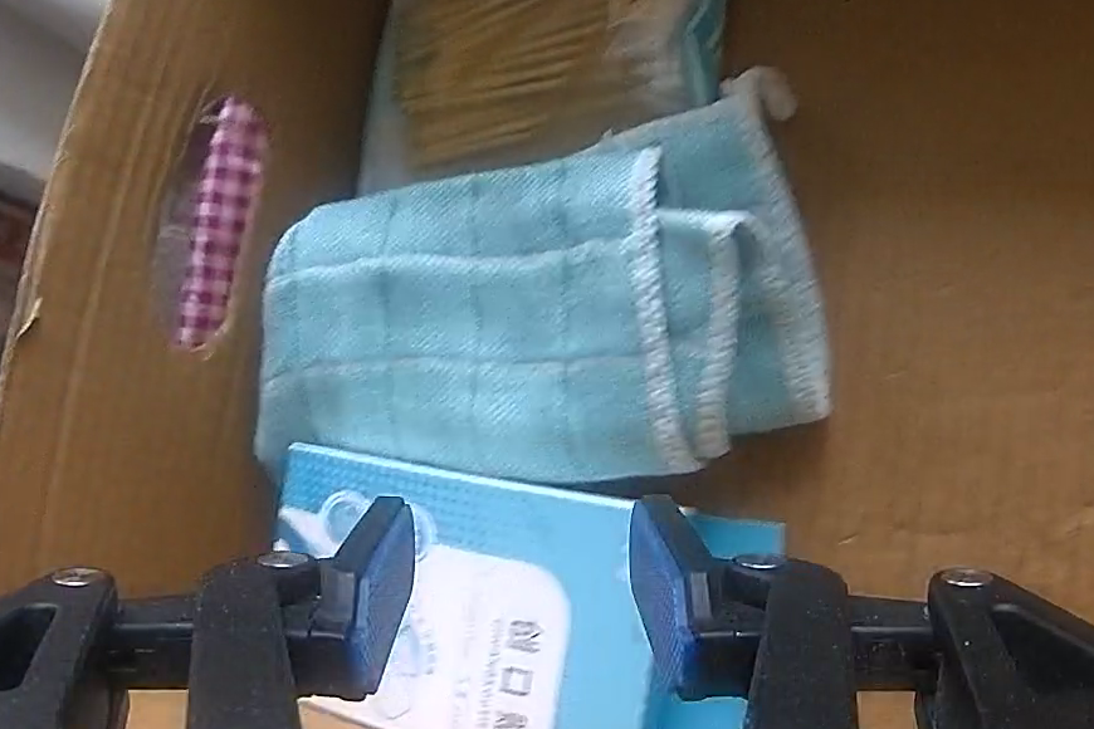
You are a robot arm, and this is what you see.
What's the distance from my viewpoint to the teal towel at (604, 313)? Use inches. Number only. 8.3
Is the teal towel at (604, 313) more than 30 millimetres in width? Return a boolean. True
